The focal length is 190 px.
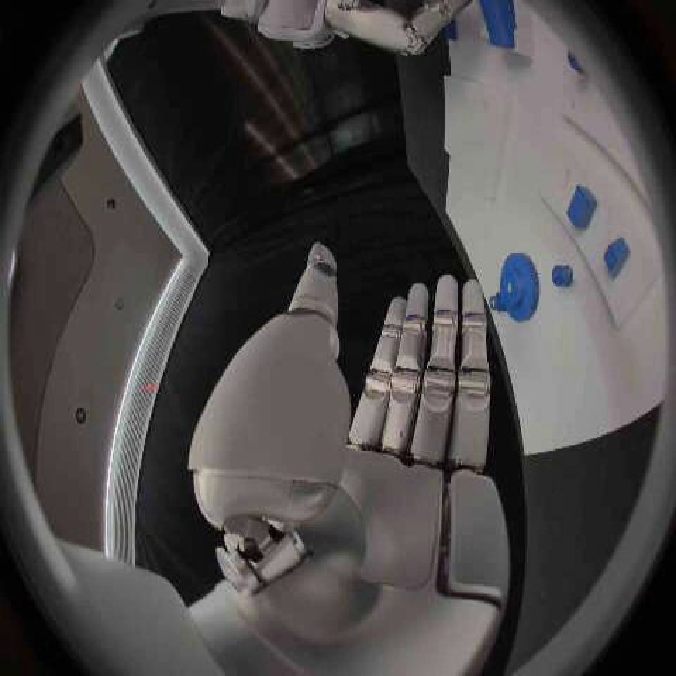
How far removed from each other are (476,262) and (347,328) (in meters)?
0.625

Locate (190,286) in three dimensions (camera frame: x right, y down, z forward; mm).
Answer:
(-1320, -366, 1352)

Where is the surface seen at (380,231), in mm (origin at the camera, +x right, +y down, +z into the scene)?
(233, -489, 1008)

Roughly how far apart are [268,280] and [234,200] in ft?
2.297

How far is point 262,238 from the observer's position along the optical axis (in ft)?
4.367

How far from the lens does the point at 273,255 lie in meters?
1.202

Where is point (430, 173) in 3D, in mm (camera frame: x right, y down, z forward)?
(219, -320, 366)

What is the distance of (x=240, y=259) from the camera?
132.1 cm

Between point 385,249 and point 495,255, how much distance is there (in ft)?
2.683

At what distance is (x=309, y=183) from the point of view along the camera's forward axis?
116.7 centimetres

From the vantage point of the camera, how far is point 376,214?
107.2 cm

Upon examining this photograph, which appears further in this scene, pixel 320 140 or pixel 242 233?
pixel 242 233

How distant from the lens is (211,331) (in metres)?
1.103

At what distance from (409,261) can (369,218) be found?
1.230 ft

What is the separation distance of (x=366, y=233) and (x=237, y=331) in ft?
2.925

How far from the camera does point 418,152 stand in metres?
0.404

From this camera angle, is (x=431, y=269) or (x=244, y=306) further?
(x=244, y=306)

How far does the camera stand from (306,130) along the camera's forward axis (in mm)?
898

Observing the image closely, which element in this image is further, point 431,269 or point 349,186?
point 349,186

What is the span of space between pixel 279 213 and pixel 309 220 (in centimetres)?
29.5

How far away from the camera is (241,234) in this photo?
1.434m
